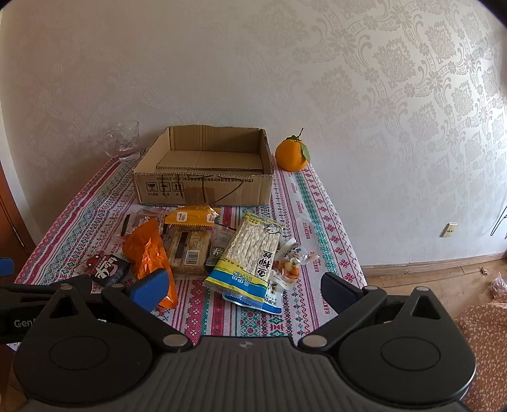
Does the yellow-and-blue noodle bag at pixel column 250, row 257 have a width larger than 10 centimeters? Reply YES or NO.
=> NO
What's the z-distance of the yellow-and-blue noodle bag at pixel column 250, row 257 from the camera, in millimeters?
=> about 301 millimeters
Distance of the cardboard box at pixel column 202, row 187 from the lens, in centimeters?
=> about 39.1 centimeters
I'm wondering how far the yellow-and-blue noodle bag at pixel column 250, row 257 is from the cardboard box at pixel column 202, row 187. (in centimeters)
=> about 15.7 centimeters
